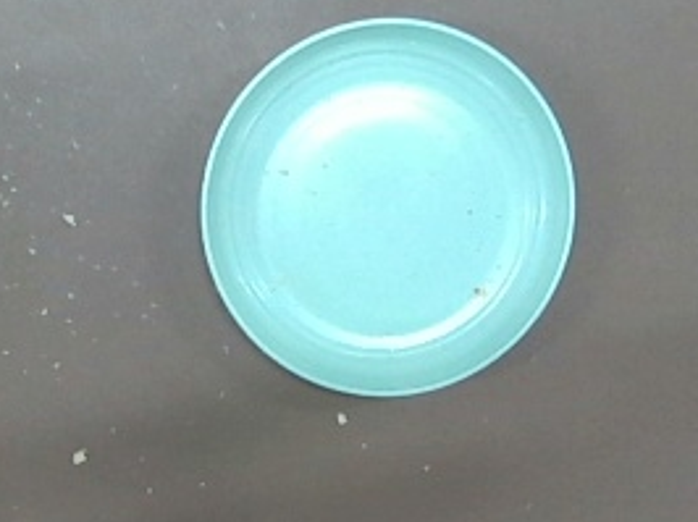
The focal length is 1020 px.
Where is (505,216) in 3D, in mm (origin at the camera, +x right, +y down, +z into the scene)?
(85, -23, 572)

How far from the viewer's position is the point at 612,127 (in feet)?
1.906

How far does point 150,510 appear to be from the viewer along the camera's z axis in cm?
57.5

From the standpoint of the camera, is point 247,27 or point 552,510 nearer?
point 247,27

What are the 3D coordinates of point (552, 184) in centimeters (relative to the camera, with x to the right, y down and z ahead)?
(10.9, -3.9, 56.3)

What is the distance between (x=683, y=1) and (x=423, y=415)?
0.267 m

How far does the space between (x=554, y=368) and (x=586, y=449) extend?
0.175 feet

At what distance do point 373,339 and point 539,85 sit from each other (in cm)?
16.6

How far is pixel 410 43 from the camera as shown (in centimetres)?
55.0

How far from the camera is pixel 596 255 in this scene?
58.7 cm

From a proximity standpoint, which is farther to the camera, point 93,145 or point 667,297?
point 667,297

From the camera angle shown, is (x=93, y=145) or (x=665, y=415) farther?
(x=665, y=415)

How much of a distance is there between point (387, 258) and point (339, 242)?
0.028 metres

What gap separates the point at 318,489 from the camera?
584 mm

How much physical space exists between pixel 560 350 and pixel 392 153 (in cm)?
14.9

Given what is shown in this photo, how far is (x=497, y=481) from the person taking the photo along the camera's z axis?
594mm

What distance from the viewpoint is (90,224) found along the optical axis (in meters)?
0.558

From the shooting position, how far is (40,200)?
0.554 meters

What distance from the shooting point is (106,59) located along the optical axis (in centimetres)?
55.0

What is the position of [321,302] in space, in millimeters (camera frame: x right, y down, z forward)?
(-16, 24, 569)

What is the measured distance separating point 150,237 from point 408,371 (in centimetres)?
16.1
